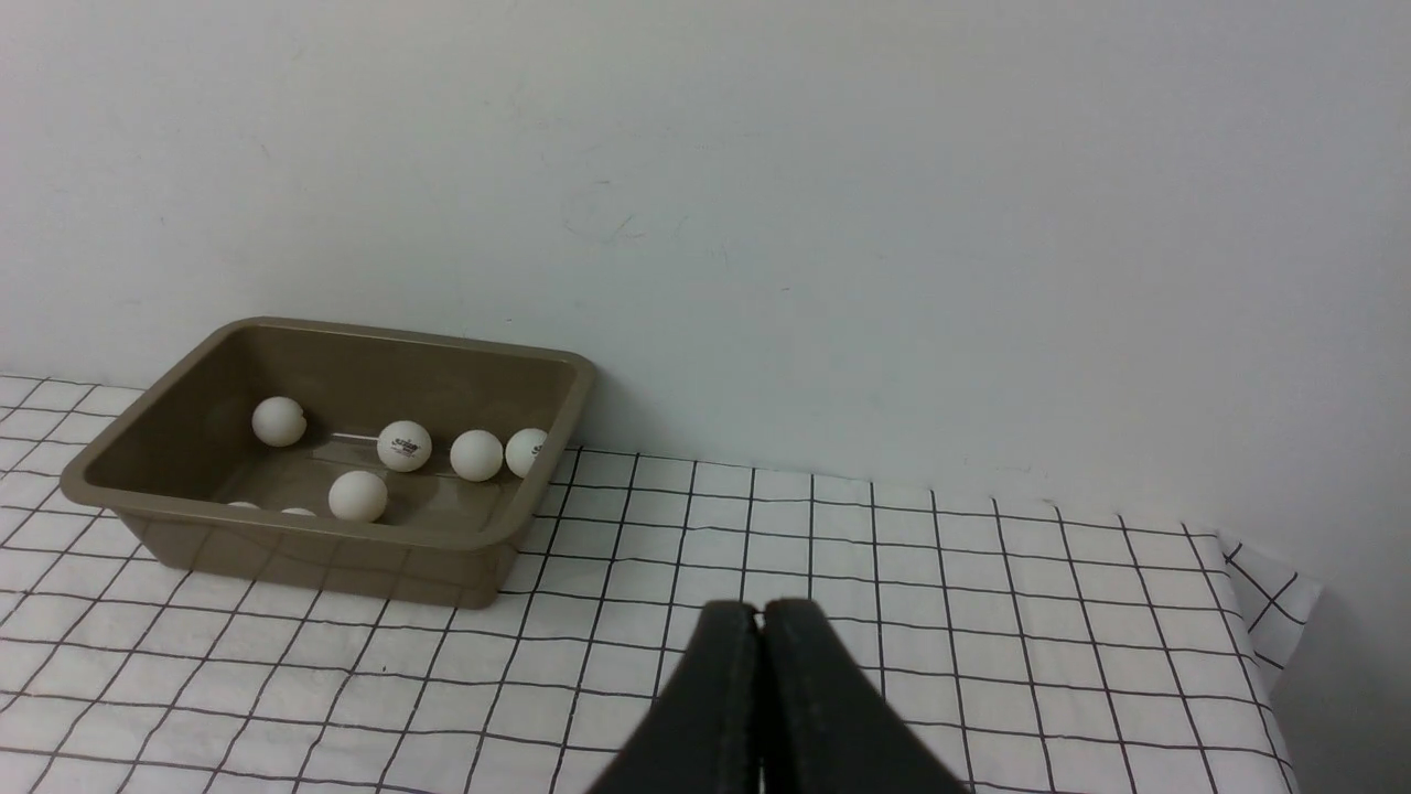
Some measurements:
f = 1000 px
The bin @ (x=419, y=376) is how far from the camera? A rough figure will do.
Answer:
Approximately 31 in.
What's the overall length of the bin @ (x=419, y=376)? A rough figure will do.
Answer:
Looks like 12 in.
